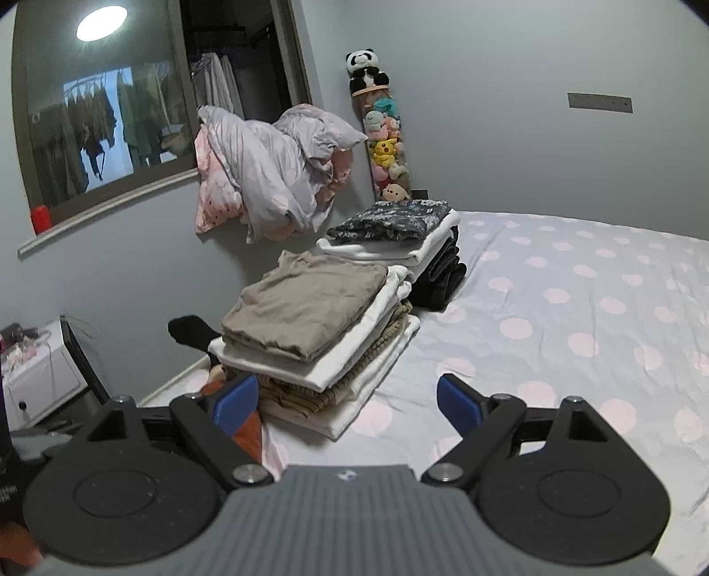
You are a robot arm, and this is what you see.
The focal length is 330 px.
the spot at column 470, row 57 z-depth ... 163 centimeters
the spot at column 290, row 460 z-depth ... 46 centimeters
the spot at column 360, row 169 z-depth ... 230 centimeters
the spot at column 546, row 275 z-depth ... 78 centimeters
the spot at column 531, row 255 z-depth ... 90 centimeters
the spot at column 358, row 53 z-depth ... 190 centimeters
